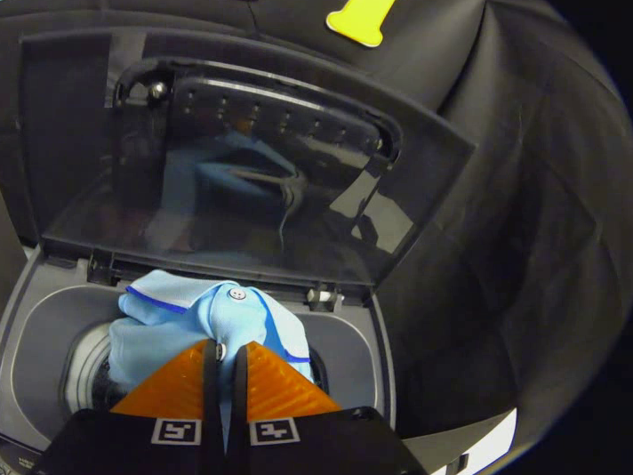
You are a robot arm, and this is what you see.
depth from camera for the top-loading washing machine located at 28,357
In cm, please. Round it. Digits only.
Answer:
13
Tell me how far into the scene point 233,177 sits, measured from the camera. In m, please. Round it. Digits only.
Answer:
0.21
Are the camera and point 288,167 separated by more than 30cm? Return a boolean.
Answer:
False
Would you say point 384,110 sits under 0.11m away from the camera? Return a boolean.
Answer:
False
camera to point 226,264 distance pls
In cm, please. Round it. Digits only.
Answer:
26
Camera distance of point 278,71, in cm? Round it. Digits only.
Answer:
16
